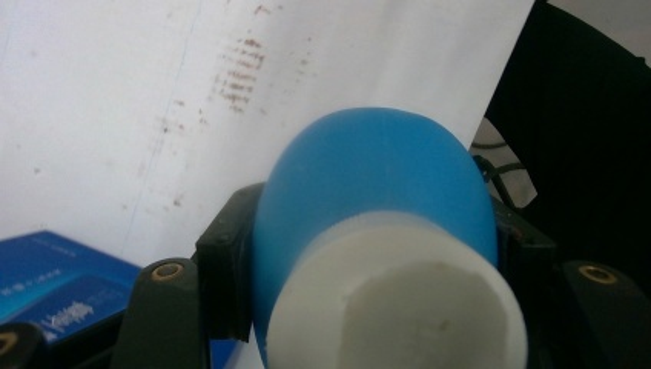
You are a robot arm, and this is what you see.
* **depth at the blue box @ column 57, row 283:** 28.4 cm
